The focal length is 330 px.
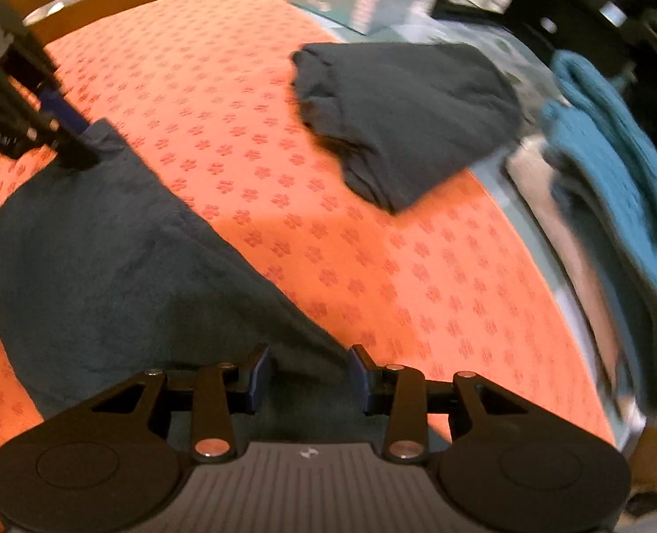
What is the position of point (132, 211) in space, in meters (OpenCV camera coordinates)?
(-0.128, -0.037, 0.187)

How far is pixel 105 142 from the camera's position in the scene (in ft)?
0.647

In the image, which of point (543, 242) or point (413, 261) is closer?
point (413, 261)

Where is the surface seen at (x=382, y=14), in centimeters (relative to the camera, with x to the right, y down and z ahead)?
(7.5, -32.7, 33.1)

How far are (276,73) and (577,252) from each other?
0.330 meters

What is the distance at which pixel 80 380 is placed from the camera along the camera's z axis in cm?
14.5

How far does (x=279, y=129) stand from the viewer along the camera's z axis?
9.72 inches

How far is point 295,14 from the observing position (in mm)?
335

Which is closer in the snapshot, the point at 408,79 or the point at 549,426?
the point at 549,426

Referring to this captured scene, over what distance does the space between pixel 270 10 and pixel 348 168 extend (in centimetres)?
29.5

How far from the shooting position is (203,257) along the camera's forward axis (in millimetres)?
183

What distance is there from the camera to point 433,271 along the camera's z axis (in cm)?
22.7

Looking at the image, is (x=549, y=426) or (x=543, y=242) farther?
(x=543, y=242)

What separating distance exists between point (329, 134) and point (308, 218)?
62 millimetres

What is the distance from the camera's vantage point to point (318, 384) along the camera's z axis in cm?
17.0

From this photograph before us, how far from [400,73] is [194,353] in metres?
0.257

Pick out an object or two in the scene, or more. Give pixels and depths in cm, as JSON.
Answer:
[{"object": "mat", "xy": [363, 260], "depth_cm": 21.9}]

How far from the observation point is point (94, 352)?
153 mm
